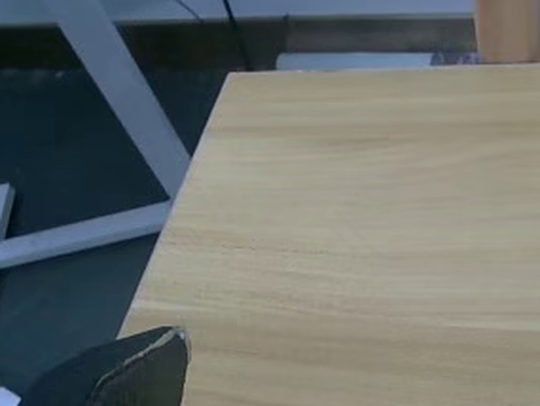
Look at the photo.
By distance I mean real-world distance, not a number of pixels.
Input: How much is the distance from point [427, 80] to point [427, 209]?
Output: 6.0 centimetres
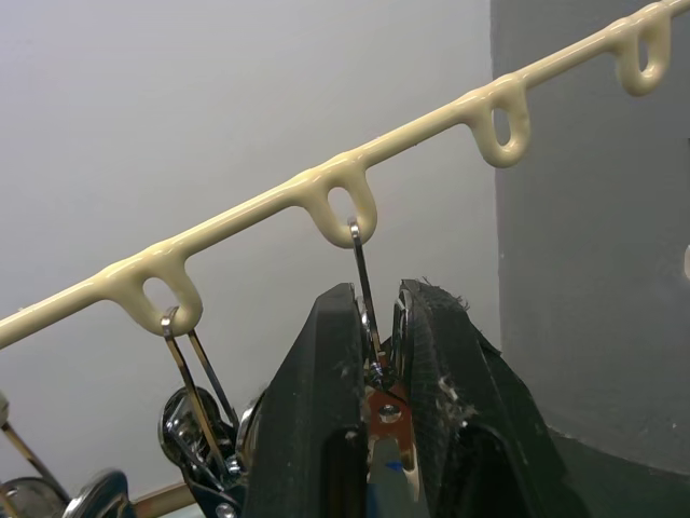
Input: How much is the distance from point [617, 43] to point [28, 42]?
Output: 77.4 centimetres
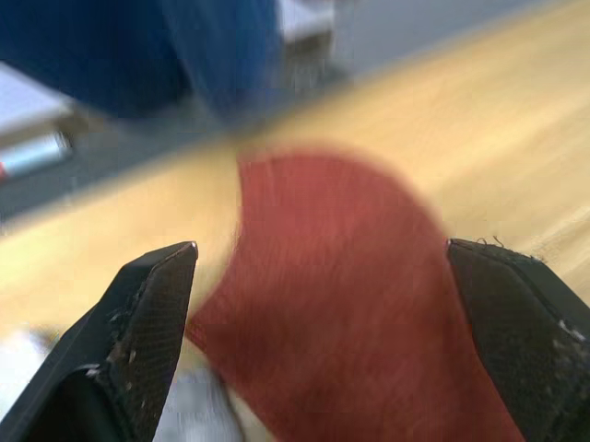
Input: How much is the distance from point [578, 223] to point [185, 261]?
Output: 13.9 centimetres
